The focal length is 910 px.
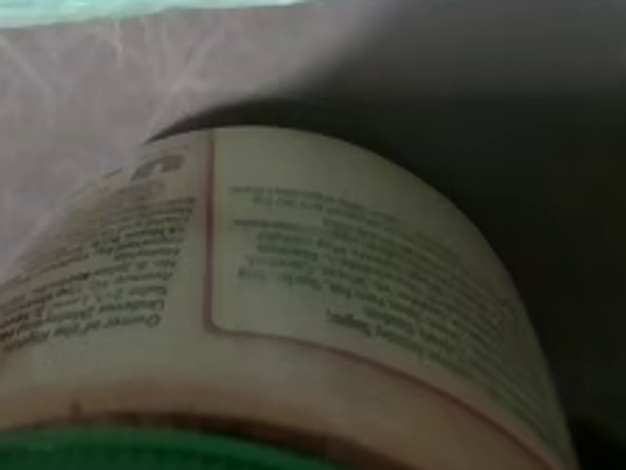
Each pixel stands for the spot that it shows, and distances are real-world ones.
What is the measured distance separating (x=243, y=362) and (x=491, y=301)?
37 mm

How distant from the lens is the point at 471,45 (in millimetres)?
107

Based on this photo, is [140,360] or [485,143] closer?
[140,360]

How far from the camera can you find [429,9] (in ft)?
0.35

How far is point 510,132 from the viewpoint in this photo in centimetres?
11.0

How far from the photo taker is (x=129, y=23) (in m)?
0.11

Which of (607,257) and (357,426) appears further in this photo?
(607,257)

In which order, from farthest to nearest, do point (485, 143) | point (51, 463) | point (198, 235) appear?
point (485, 143), point (198, 235), point (51, 463)

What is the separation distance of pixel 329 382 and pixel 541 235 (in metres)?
0.06

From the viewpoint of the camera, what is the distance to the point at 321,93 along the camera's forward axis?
111mm

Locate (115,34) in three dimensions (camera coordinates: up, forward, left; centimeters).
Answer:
(2.5, 11.1, 2.5)

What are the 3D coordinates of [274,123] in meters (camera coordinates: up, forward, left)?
(0.014, 0.114, 0.005)

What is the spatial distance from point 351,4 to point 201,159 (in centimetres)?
2.6

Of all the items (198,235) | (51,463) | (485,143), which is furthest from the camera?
(485,143)

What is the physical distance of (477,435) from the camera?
7.0 centimetres

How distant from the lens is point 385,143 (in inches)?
4.44

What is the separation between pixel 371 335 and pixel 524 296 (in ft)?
0.17

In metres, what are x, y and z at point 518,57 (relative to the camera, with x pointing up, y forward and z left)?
(0.021, 0.106, -0.023)

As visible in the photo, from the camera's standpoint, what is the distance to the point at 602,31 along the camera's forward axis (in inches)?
4.10

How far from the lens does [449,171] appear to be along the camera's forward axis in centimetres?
11.3

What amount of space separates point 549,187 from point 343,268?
0.04 metres

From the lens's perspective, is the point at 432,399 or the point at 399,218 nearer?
the point at 432,399

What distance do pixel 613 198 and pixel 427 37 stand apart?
0.03m
